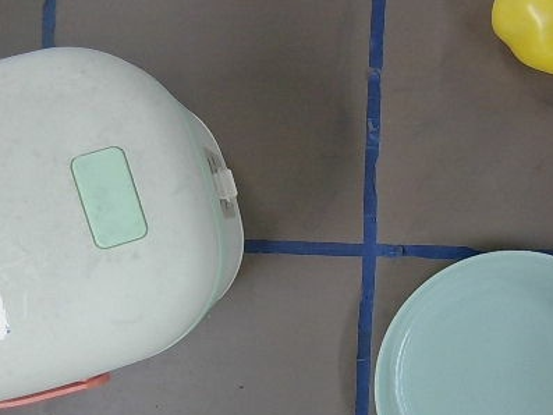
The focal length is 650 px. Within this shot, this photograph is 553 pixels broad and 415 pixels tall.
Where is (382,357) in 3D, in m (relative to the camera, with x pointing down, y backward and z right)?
(0.111, -0.468, 0.078)

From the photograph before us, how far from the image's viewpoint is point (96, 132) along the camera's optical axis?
0.317 meters

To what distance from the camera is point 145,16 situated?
0.506 meters

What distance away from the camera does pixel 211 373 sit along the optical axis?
0.502m

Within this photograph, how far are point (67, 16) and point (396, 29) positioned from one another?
24.7cm

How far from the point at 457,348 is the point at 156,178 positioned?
0.279m

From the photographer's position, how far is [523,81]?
482 millimetres

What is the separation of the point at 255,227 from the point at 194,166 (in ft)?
0.571

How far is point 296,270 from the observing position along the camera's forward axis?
0.497 metres

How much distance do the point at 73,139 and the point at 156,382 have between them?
25.3 centimetres

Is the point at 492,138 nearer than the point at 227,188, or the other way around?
the point at 227,188

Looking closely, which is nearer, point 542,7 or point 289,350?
point 542,7

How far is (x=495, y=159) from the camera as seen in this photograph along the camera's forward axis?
0.484 metres

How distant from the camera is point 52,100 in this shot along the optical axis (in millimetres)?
319

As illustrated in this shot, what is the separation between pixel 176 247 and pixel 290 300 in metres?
0.196

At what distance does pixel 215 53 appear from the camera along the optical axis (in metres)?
0.502

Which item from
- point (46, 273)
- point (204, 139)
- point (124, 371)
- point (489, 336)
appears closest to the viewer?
point (46, 273)

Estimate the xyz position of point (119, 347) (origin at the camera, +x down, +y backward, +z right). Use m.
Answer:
(0.070, -0.325, -0.078)

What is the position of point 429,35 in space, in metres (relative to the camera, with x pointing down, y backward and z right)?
(-0.128, -0.488, 0.115)

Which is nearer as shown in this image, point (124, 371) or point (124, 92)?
point (124, 92)

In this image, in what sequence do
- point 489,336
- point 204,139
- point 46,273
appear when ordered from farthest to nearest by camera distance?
point 489,336
point 204,139
point 46,273

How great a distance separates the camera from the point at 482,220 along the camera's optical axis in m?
0.485

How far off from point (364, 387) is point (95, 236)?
0.267 meters
